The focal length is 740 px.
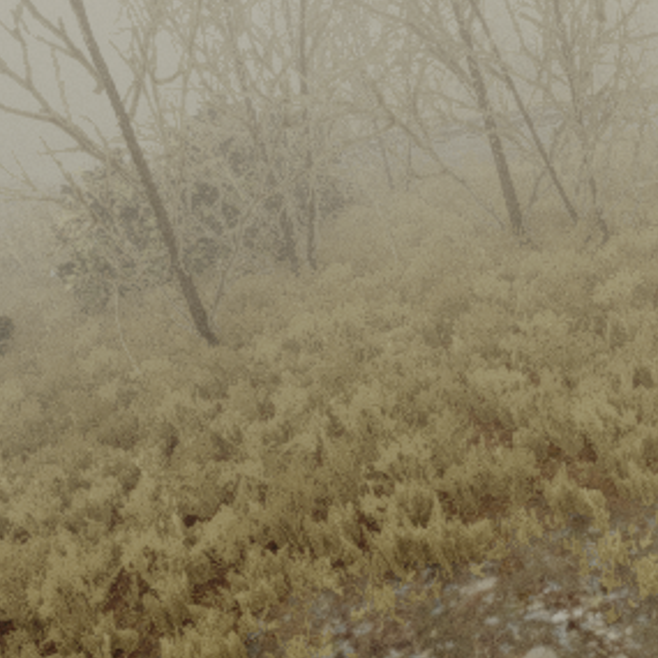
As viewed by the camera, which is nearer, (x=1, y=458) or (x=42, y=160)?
(x=1, y=458)

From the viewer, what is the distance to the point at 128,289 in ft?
48.0

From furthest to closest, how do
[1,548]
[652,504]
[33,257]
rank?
[33,257] → [1,548] → [652,504]

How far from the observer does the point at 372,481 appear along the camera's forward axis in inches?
264

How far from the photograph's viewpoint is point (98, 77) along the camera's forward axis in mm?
9731

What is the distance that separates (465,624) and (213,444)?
3.98 metres

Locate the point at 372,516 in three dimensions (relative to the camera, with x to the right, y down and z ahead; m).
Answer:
(0.40, 1.44, 6.39)

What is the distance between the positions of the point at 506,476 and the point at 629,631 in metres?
1.64

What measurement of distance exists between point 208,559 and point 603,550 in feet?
10.4

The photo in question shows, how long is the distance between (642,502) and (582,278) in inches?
151

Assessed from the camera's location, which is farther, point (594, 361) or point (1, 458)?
point (1, 458)

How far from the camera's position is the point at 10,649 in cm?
672

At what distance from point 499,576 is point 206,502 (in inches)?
119

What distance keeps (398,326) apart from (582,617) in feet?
18.5

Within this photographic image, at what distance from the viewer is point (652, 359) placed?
23.3 ft

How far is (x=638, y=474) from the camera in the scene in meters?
5.75

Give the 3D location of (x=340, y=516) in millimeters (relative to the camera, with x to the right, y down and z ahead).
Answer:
(139, 1428, 6388)

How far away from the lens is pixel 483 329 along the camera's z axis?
846cm

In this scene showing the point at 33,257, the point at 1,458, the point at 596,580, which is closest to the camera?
the point at 596,580

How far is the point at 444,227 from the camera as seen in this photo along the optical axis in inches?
502

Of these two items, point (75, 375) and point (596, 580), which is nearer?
point (596, 580)

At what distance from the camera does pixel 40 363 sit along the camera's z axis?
12713mm

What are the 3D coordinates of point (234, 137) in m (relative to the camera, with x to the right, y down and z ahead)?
(-1.67, -3.49, 13.16)
